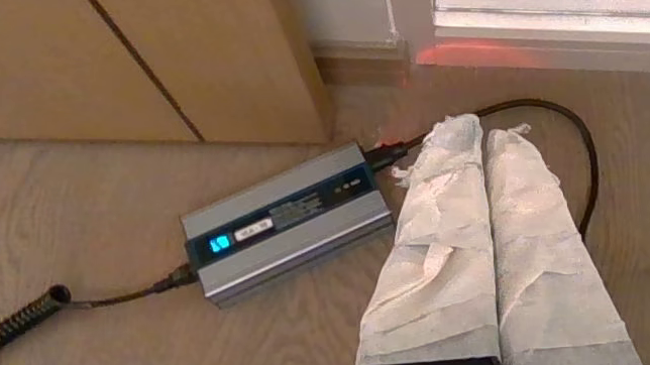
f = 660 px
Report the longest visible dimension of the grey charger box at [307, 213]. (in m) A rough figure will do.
0.22 m.
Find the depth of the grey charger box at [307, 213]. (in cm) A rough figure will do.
75 cm.
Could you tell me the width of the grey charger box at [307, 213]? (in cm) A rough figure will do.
11 cm.
